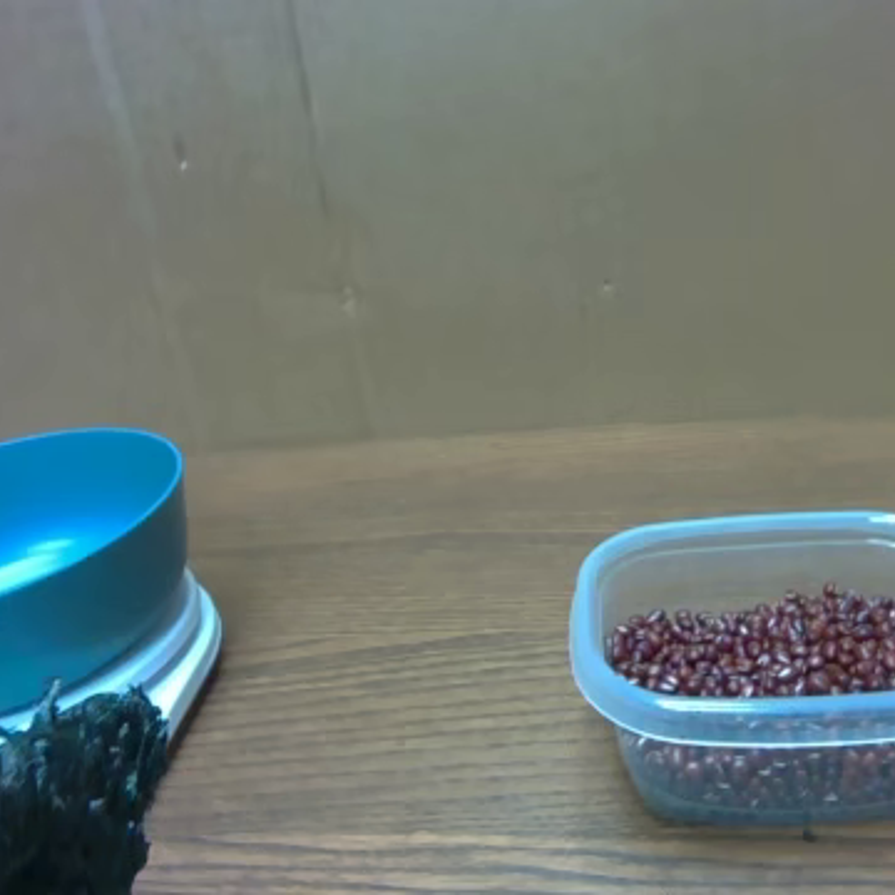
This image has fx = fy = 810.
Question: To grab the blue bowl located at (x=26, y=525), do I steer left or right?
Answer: It's left for the blue bowl located at (x=26, y=525).

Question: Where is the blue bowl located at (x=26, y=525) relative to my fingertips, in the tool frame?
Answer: You'd move 11.0in to the left, 5.6in down and 11.4in forward.

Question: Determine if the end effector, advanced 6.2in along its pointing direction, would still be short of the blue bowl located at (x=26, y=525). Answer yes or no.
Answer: Yes

